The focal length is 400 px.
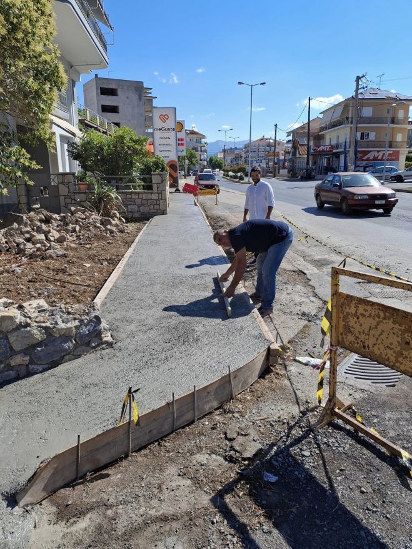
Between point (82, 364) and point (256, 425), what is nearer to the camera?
point (256, 425)

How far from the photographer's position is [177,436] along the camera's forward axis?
312 cm

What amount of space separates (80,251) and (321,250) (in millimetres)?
5506

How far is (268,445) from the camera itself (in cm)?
297

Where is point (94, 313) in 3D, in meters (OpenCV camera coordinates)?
(-1.16, 0.41, 4.13)

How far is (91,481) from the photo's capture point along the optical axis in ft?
8.82

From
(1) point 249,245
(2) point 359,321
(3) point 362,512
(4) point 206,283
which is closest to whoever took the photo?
(3) point 362,512

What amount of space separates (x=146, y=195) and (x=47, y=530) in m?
13.1

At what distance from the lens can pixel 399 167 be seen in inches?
2410

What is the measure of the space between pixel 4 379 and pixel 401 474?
10.9ft

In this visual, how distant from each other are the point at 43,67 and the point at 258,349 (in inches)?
204

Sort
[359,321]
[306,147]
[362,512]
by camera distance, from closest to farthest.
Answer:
[362,512]
[359,321]
[306,147]

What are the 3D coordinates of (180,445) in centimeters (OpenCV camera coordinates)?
(-19, 129, 301)

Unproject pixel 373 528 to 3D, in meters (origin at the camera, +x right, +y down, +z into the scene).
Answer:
(0.95, 1.44, 2.26)

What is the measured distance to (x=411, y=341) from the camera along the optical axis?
98.2 inches

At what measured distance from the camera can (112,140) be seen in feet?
48.9

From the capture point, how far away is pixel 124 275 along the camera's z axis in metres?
6.75

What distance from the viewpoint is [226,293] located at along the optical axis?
534 cm

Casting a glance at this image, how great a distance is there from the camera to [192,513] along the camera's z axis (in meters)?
2.37

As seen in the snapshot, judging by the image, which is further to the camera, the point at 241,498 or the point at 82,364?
the point at 82,364

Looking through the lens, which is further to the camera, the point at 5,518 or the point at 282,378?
the point at 282,378

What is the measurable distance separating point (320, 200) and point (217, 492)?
1637 cm

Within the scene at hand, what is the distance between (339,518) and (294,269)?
5813 millimetres
